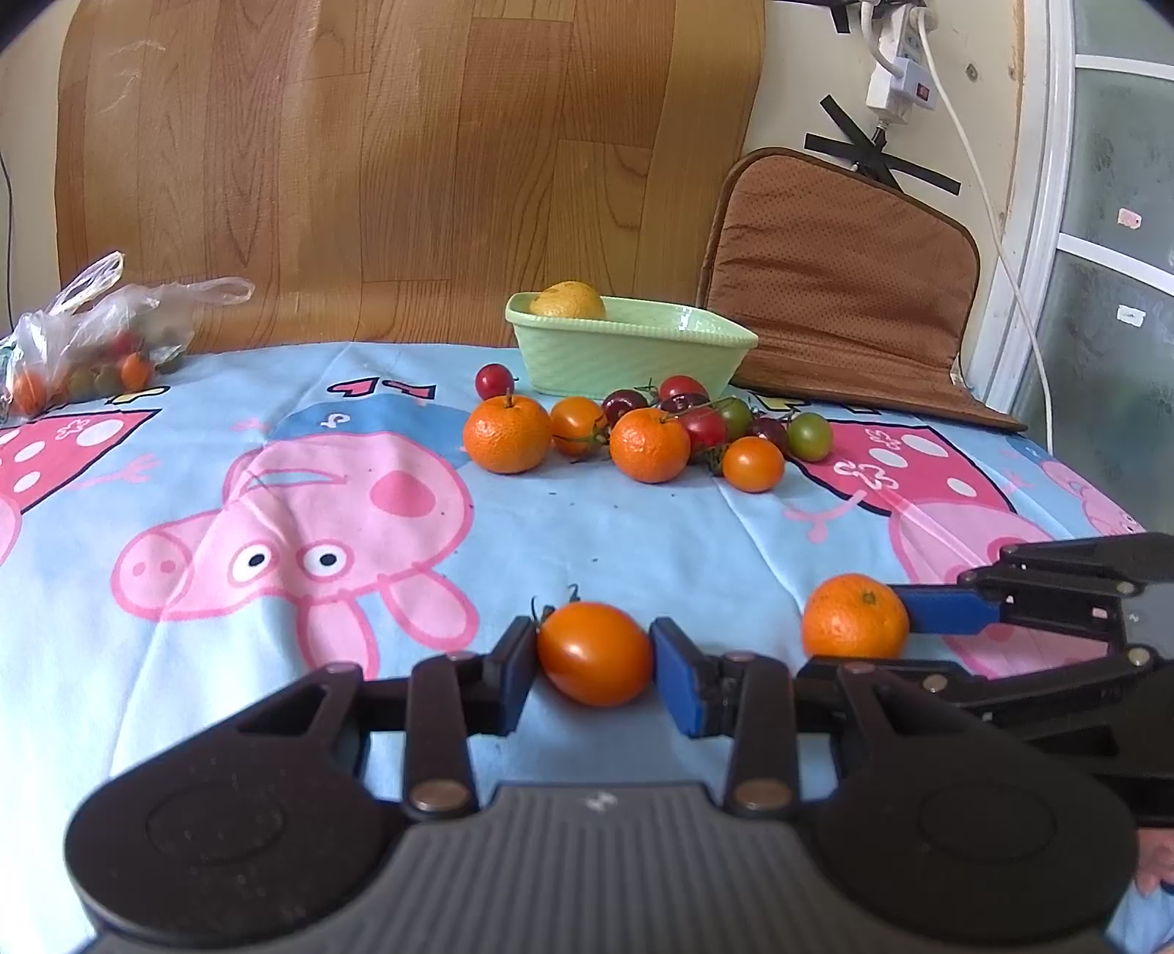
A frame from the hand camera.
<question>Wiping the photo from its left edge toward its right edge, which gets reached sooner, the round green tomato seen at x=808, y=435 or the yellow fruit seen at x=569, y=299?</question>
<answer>the yellow fruit</answer>
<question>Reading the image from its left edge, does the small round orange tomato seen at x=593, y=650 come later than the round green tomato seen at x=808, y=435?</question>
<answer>no</answer>
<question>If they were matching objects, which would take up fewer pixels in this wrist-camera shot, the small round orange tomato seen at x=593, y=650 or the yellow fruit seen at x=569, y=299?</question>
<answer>the yellow fruit</answer>
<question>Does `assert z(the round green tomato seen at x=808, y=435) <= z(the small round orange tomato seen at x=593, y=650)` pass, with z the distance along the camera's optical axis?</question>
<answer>no</answer>
